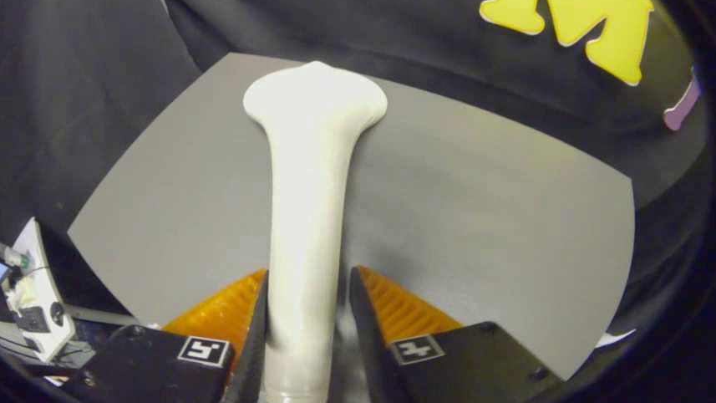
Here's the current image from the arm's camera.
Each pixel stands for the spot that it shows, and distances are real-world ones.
- Can you estimate how far point (226, 149) is from point (525, 121)? Roughly is fine. Don't use digits.
- sixty centimetres
- Could you estimate how far point (163, 149) is from the camera? Roughly is fine. Don't use digits.
- seventeen centimetres
- Report the point-to-point distance between point (353, 355) and point (403, 244). Roughly is fine. Don't use digits.
- eight centimetres
- Camera-to-point (525, 121) range? Roughly is fine. Don't use digits.
- fifty centimetres
- Looking at this photo, what's the depth of point (226, 149)? Roughly is fine. Don't use digits.
- seventeen centimetres
- Point (353, 355) — depth? Roughly is fine. Don't use digits.
- twelve centimetres
